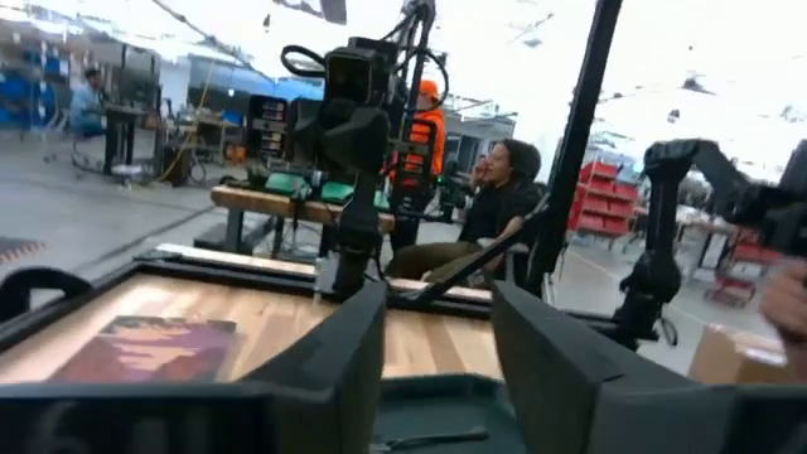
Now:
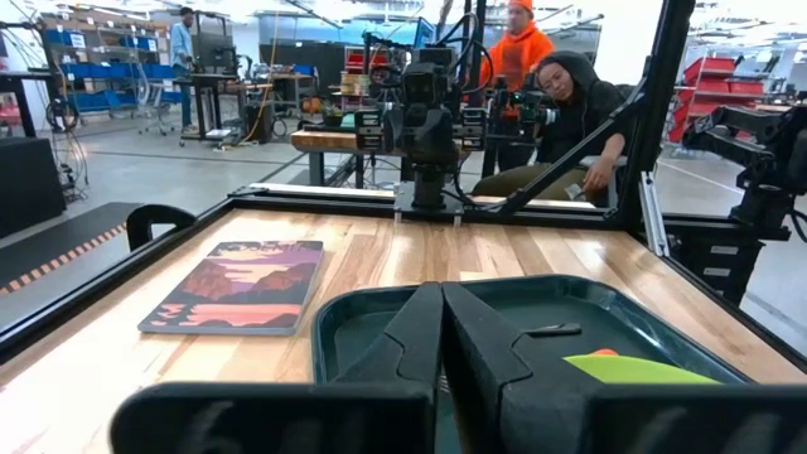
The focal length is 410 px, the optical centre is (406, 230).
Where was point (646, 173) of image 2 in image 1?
[548, 274]
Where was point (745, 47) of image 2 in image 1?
[625, 157]
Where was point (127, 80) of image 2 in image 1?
[25, 98]
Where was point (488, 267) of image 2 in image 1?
[403, 361]
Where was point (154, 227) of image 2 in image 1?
[35, 292]
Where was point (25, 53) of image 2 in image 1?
out of view
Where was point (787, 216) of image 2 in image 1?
[657, 321]
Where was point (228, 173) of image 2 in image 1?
[132, 214]
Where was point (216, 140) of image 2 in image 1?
[122, 177]
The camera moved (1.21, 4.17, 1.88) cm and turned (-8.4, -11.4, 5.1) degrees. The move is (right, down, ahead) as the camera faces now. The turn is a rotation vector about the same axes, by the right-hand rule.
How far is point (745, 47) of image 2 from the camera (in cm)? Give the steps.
Same point in image 1: (625, 157)
Lens distortion: small
With the camera's turn undone = (625, 157) rotated by (8.4, 11.4, -5.1) degrees = (746, 49)
Shift in y = 49 - 47 = 2 px, too small to triangulate
Depth by eye ~ 458.7 cm
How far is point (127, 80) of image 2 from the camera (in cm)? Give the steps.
Same point in image 1: (25, 98)
Lens distortion: small
With the camera's turn undone = (25, 98) rotated by (8.4, 11.4, -5.1) degrees = (130, 82)
Shift in x = 130 - 127 = 3 px, too small to triangulate
Depth by eye ~ 525.1 cm
